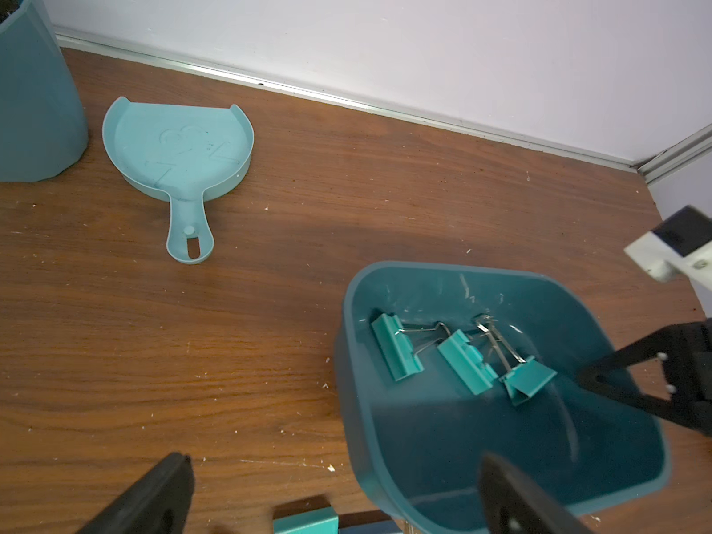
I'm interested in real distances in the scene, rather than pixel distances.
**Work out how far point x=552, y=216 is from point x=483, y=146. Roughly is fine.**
153 millimetres.

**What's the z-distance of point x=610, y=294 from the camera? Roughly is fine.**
489 millimetres.

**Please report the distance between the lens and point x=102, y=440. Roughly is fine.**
209 millimetres.

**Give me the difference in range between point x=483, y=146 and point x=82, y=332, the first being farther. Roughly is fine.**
289 millimetres.

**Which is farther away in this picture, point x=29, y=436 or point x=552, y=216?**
Point x=552, y=216.

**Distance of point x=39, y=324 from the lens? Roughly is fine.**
222 millimetres.

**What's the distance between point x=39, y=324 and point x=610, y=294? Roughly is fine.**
698 millimetres.

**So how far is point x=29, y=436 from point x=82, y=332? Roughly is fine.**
76 millimetres.

